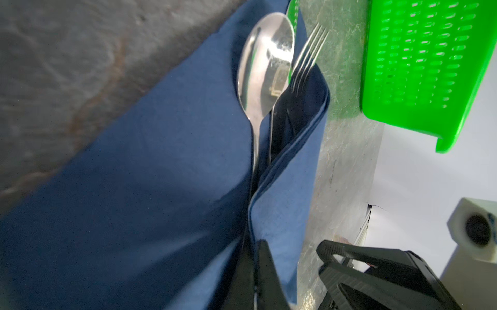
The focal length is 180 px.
To place the blue napkin at (125, 235) at the green basket at (430, 46), the robot would have to move it horizontally to the right in the image.
the depth move for the green basket at (430, 46) to reach the blue napkin at (125, 235), relative to the camera, is closer
From the fork at (297, 72), the jaws are off to the left as seen in the photo.
Left/right direction to push the green basket at (430, 46) to the spoon at (266, 57): left.
Camera depth of the fork at (297, 72) relative to the green basket at (430, 46): closer.
Vertical direction of the spoon at (266, 57) from the blue napkin at (125, 235) in the frame: up
Distance to the camera of the spoon at (266, 57), compared with the green basket at (430, 46): closer.
